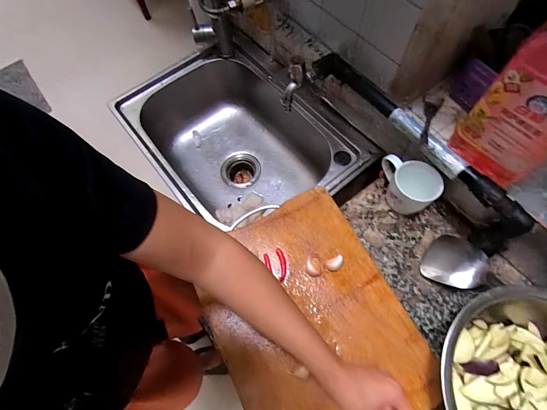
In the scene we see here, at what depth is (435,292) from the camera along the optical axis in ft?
1.754

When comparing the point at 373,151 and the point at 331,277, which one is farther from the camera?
the point at 373,151

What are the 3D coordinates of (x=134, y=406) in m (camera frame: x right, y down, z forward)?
(-0.217, 0.314, 0.485)

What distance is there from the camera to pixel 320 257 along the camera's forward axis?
0.546 m

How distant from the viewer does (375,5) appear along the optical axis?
449 mm

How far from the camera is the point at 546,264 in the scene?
518 mm

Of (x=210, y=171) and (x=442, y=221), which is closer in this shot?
(x=442, y=221)

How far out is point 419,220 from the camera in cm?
58.4

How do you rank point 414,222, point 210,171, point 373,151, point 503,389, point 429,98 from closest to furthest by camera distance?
point 503,389 < point 429,98 < point 414,222 < point 373,151 < point 210,171

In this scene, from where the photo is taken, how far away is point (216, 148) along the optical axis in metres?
0.901

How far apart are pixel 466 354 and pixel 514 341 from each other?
3.35 inches

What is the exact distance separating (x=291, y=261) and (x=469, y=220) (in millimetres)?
327

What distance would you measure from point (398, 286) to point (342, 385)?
0.806ft

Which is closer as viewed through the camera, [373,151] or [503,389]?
[503,389]

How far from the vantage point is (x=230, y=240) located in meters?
0.349

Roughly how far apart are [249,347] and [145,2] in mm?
1927

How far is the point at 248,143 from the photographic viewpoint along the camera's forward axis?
883mm

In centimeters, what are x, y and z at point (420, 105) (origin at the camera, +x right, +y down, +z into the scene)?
(25.5, -17.3, 54.0)

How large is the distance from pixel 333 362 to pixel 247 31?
760 mm

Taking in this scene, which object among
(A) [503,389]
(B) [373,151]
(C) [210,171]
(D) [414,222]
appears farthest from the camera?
(C) [210,171]

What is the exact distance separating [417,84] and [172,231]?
1.477ft

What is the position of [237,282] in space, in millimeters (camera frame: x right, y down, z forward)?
(-39, 86, 344)

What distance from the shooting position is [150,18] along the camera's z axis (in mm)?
1777
